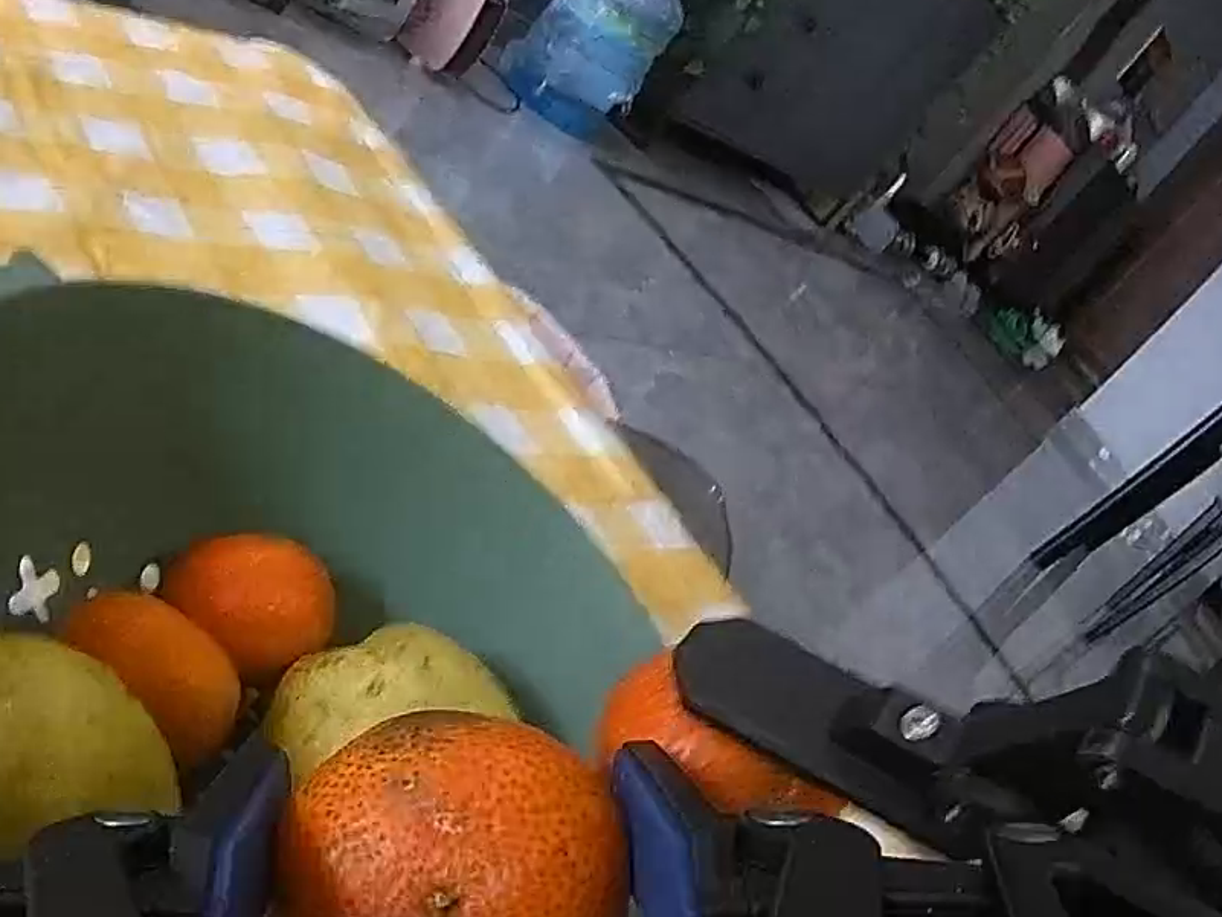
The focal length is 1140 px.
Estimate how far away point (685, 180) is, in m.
2.836
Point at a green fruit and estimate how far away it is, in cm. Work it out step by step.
Position in the image: (334, 694)
Edge pixels: (265, 728), (481, 663)
Size in pixels = sqrt((481 - 265)**2 + (728 - 663)**2) = 226 px
Actual size ~ 5.1 cm
Distance = focal length * actual size / size in pixels = 1140 * 5.1 / 226 = 25.7 cm
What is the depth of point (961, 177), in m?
4.227
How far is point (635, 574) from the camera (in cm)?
45.8
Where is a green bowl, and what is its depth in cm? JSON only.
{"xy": [55, 420], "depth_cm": 24.6}
